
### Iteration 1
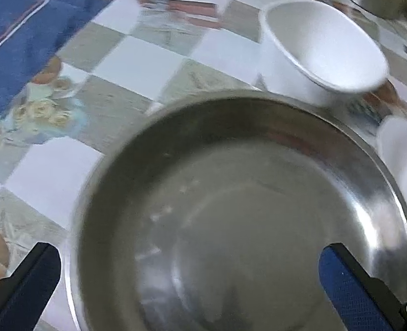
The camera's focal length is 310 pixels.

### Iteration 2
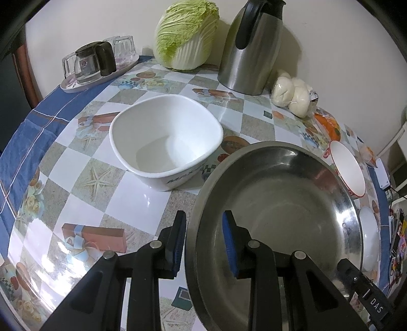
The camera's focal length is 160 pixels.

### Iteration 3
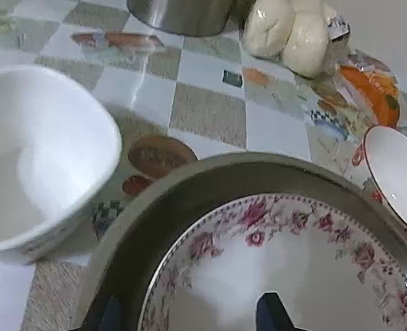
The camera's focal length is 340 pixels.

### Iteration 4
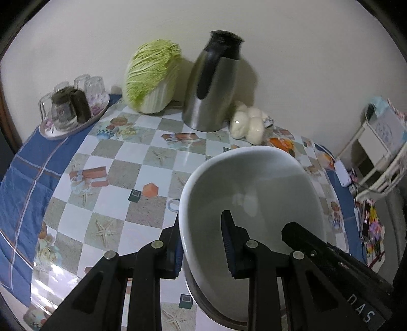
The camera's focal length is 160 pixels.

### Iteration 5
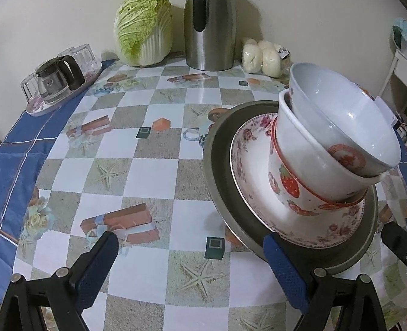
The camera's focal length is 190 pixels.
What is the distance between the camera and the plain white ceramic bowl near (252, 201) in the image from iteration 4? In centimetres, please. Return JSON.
{"value_cm": 15.0}

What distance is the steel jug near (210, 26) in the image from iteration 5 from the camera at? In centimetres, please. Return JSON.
{"value_cm": 32.7}

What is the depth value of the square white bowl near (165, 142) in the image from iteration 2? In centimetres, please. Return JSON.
{"value_cm": 21.1}

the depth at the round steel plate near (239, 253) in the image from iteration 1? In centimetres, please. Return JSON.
{"value_cm": 19.7}

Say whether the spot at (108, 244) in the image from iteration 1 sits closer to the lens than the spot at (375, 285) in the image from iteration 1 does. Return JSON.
{"value": false}

